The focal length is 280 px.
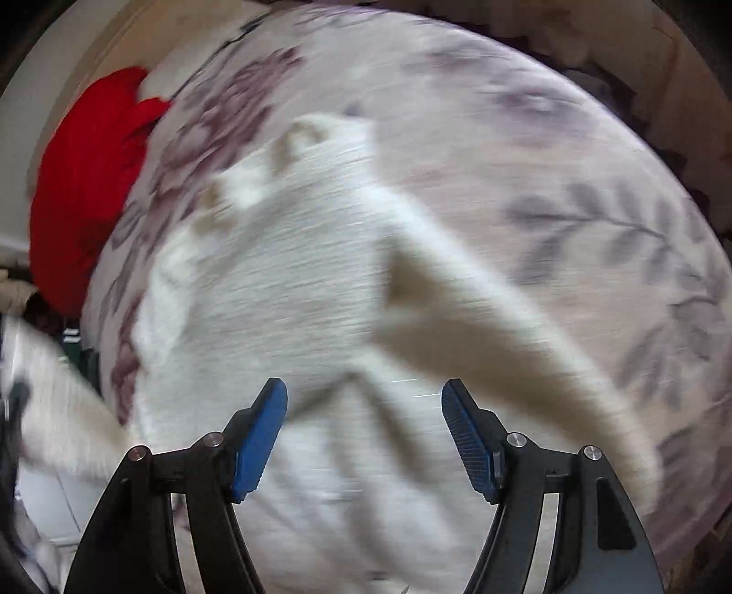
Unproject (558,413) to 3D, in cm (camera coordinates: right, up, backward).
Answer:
(11.2, -5.9, -12.6)

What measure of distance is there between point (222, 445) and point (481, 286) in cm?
14.5

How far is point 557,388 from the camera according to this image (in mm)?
127

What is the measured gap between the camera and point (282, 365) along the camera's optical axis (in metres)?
0.189

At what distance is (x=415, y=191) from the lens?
234 mm

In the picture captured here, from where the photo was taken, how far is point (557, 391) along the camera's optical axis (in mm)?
127

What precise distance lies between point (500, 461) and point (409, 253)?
13.0 centimetres

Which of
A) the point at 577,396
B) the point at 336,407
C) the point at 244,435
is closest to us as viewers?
the point at 244,435

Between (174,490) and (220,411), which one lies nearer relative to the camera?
(174,490)

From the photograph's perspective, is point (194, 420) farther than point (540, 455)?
Yes

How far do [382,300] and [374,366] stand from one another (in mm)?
42

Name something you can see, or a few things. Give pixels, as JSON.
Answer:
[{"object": "bed", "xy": [572, 160]}, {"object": "sweater", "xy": [293, 274]}]

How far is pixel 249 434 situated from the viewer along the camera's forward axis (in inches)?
2.95

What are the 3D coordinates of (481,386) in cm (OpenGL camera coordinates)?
(6.8, -4.4, -14.9)

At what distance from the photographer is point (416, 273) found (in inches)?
6.53

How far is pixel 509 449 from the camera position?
0.066 m

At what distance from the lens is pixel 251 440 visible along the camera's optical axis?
0.074 meters
